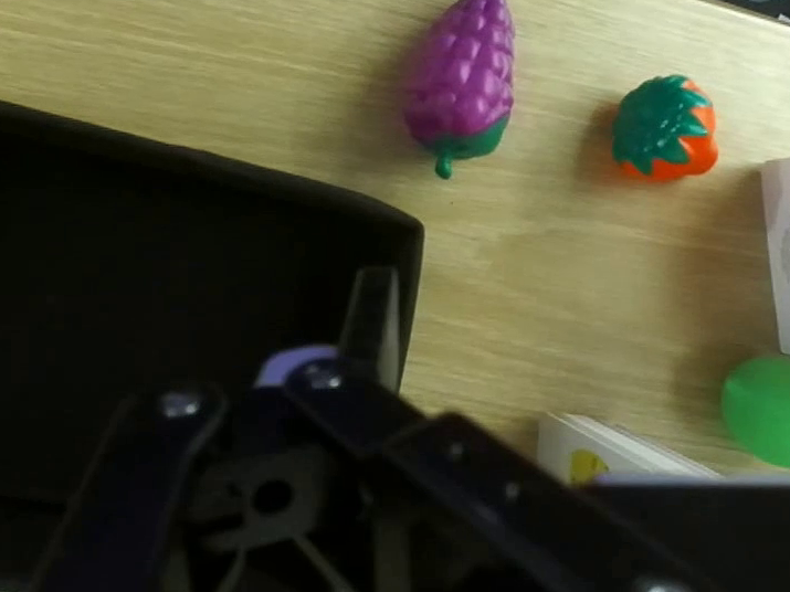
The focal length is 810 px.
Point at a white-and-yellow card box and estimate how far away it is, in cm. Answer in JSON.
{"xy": [609, 452], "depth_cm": 29.3}
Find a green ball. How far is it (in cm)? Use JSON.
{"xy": [783, 411], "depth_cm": 34.8}
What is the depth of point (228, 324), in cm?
31.5
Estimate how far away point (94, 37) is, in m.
0.313
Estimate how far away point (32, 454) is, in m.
0.294
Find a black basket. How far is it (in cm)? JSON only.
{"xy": [96, 276], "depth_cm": 30.5}
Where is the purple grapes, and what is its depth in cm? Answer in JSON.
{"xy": [470, 71], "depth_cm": 30.7}
